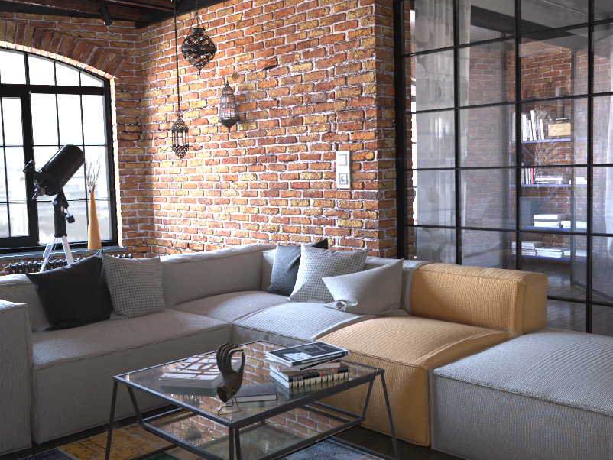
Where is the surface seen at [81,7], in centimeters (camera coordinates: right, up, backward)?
(-192, 190, -584)

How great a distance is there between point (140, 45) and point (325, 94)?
8.35 ft

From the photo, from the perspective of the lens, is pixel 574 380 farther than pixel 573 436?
Yes

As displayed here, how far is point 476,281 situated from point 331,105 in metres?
1.76

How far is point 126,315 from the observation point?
3824mm

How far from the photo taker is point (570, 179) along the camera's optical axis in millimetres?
3693

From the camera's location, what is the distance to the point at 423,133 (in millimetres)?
4394

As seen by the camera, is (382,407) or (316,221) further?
(316,221)

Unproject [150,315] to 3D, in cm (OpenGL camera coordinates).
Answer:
(-89, -49, -391)

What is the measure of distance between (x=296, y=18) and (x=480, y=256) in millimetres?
2163

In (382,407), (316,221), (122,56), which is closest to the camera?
(382,407)

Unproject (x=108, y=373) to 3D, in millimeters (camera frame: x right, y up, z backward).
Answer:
(-949, -687, -3288)

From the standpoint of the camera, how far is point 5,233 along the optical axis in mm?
40903

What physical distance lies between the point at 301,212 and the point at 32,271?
275 cm

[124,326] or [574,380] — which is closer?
[574,380]

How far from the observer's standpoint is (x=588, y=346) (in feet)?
9.54

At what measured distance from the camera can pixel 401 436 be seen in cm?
297

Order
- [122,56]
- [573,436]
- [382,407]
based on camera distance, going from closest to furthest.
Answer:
[573,436], [382,407], [122,56]

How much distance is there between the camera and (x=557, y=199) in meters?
3.76

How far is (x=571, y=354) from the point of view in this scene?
2.80m

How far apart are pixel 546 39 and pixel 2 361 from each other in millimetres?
3195

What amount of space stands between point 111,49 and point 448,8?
3.48 m

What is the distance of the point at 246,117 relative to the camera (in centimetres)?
539
